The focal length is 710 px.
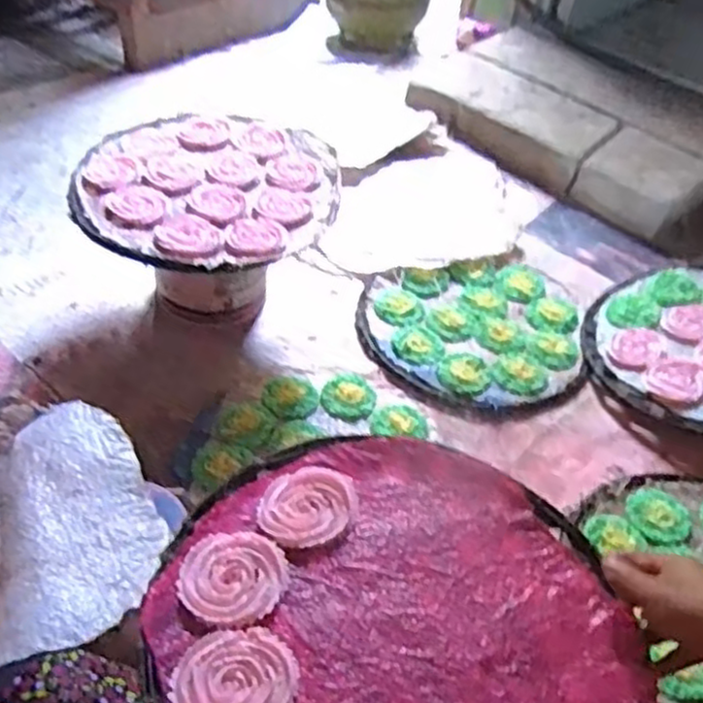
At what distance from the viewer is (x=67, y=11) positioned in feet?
6.775

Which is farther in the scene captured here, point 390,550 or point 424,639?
point 390,550

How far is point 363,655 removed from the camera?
1.597ft

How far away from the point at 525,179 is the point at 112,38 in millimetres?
1103

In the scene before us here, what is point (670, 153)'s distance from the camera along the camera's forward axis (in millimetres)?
1568

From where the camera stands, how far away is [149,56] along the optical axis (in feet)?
5.962

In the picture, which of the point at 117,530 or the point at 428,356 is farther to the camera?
the point at 428,356

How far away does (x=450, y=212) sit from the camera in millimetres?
1438

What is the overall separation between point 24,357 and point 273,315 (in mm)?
383

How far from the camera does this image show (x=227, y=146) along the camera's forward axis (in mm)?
1141

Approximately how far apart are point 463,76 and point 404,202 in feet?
1.474

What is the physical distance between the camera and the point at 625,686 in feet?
1.604

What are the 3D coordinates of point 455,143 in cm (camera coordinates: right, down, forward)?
(20.8, -40.4, 161.5)

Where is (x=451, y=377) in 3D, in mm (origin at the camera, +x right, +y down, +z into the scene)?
(149, 48, 1104)

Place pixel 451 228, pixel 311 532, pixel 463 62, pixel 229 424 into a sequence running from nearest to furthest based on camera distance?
pixel 311 532
pixel 229 424
pixel 451 228
pixel 463 62

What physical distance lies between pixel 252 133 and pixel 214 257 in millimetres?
307

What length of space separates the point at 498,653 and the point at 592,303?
0.866 meters

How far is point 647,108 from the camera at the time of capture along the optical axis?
1.728m

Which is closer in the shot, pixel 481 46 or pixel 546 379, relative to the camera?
pixel 546 379

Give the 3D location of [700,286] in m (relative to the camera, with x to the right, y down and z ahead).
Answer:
(0.559, -0.088, 1.241)

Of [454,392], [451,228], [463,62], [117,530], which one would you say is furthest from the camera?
[463,62]

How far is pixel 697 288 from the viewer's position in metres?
1.235

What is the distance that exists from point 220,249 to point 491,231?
625 mm
